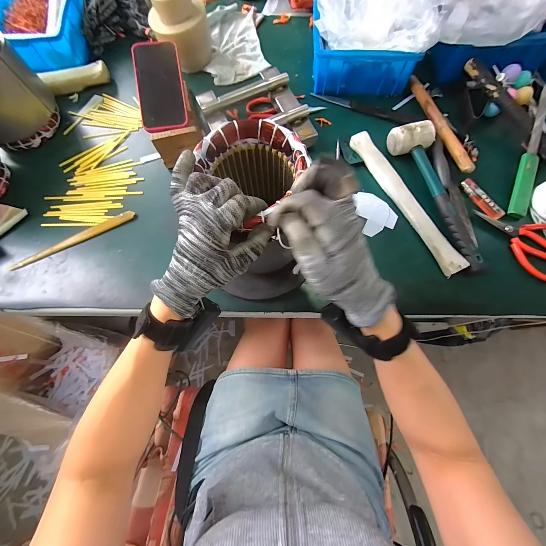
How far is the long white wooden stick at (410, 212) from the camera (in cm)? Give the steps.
Edge pixels: (355, 134), (458, 272)
Physical size across the line of sight: about 29.5 cm
Size in the image = sqrt((458 - 355)^2 + (272 - 134)^2) = 172 px
Focal length: about 250 px
Depth = focal length * physical size / size in the image = 250 * 29.5 / 172 = 42.9 cm
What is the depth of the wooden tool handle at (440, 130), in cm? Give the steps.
Edge pixels: (410, 77), (470, 173)
Physical size across the line of sight: about 21.3 cm
Size in the image = sqrt((470 - 410)^2 + (173 - 77)^2) = 113 px
Depth = focal length * physical size / size in the image = 250 * 21.3 / 113 = 47.1 cm
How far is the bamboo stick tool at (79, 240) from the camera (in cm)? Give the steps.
Edge pixels: (9, 269), (135, 213)
Physical size across the line of sight: about 23.9 cm
Size in the image = sqrt((135 - 9)^2 + (269 - 213)^2) = 138 px
Depth = focal length * physical size / size in the image = 250 * 23.9 / 138 = 43.3 cm
